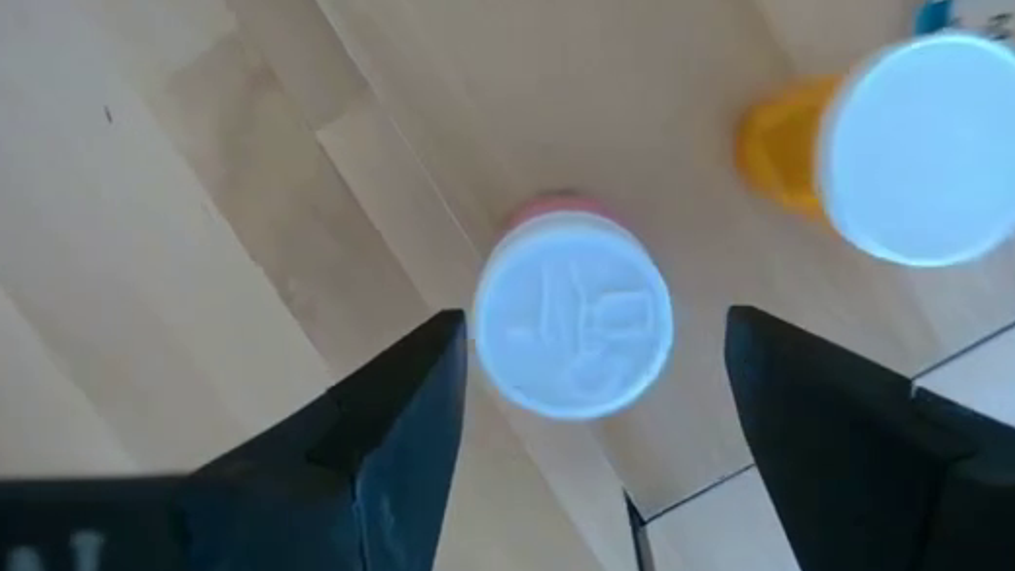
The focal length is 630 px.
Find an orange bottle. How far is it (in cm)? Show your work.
Location: (918, 151)
Opposite edges: (865, 63), (943, 263)
Span in pixels = sqrt((943 - 865)^2 + (263 - 63)^2) = 215 px
True span: about 4.2 cm
Distance from the camera = focal length * true span / span in pixels = 630 * 4.2 / 215 = 12.3 cm
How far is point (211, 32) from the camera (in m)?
0.217
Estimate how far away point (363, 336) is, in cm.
22.7
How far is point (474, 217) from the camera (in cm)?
18.8
